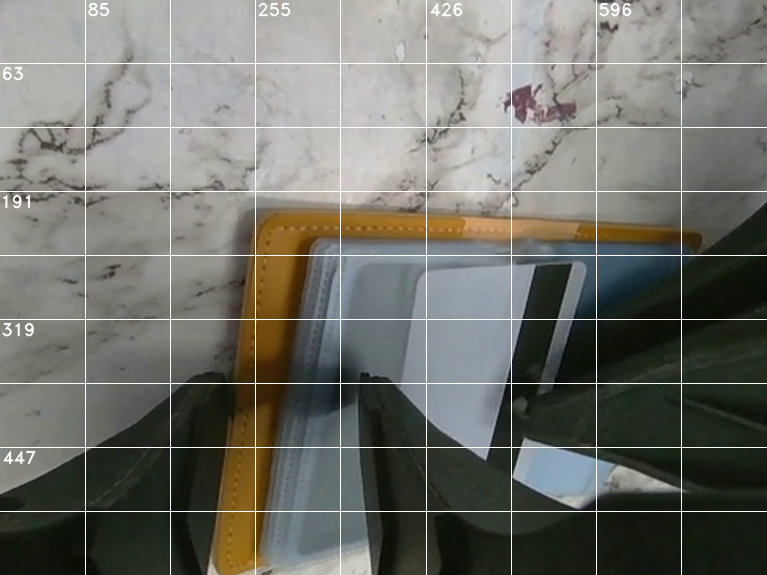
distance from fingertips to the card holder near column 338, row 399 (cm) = 1.5
